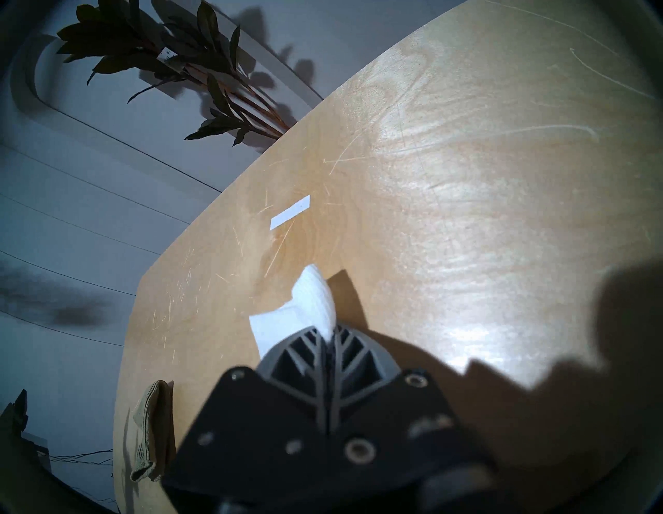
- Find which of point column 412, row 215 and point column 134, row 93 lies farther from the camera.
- Point column 134, row 93 is further.
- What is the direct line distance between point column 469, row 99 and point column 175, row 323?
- Around 35.4cm, point to point.
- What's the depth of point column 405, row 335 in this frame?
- It's about 9.5cm away.
